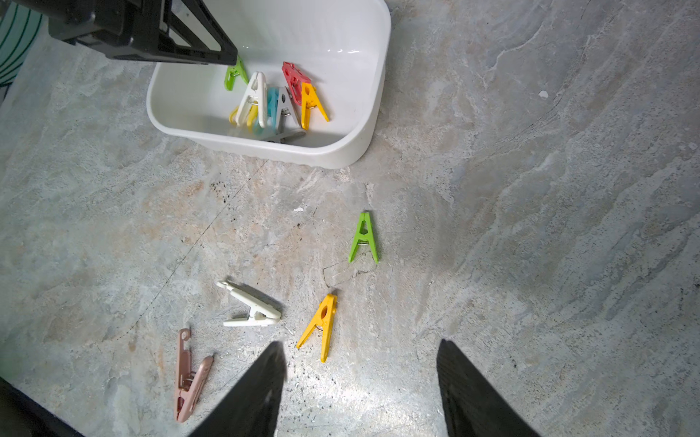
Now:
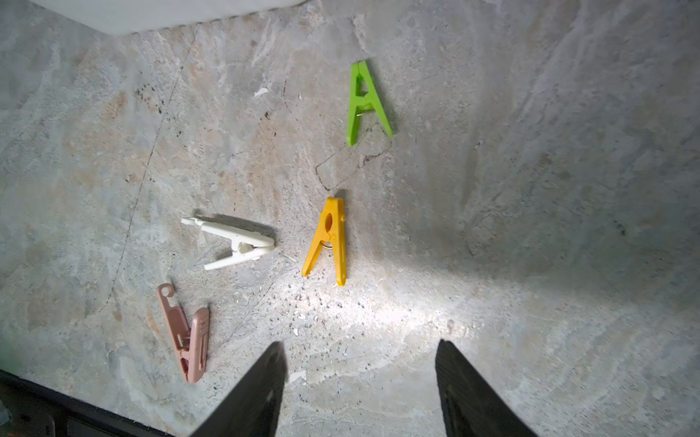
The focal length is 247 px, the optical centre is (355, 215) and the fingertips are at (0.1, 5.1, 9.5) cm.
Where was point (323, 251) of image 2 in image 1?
[314, 331]
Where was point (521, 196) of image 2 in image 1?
[454, 324]
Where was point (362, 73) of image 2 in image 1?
[366, 219]
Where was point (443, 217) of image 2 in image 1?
[402, 326]
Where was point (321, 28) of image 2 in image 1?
[346, 184]
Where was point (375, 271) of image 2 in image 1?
[349, 355]
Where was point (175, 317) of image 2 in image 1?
[184, 358]
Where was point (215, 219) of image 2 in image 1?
[240, 287]
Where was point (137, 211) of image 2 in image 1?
[181, 265]
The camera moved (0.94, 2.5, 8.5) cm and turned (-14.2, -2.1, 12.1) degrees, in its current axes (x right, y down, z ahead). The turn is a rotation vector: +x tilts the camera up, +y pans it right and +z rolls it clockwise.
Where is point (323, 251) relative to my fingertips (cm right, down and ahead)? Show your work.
Match in image 1: (314, 331)
Lens distortion: small, but non-square pixels can throw off triangulation
Depth by eye: about 18.0 cm
Right of the camera: about -2.4 cm
Down from the camera: about 2.4 cm
From the fingertips = (right, down, depth) - fingertips = (-2.4, 2.4, 18.0) - (0.1, 5.1, 9.5) = (-2.5, -2.7, 8.5) cm
If I closed now, would that point be between the fingertips? no
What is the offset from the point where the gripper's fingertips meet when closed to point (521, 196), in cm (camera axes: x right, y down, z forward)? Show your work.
Match in image 1: (454, 324)
Lens distortion: small
Corrected for the turn = (454, 324) rotated by (14.2, 2.1, -12.1) degrees = (472, 236)
Shift in x = 472 - 521 = -49 px
Pixels from centre = 472 - 355 = 117 px
Depth = (focal length * move right - pixels from centre * move ahead) / shift = (247 * 0.94 - 117 * 8.5) / (-49) = (232.18 - 994.5) / (-49) = -762.32 / (-49) = 15.6 cm
Right of the camera = (x - centre x) * depth / focal length = (521 - 355) * 15.6 / 247 = 10.5 cm
Down from the camera = (y - centre y) * depth / focal length = (196 - 215) * 15.6 / 247 = -1.2 cm
From the fingertips = (right, down, depth) - fingertips = (10.5, -1.2, 15.6) - (0.1, 5.1, 9.5) = (10.4, -6.3, 6.1) cm
If I closed now, would that point be between the fingertips? no
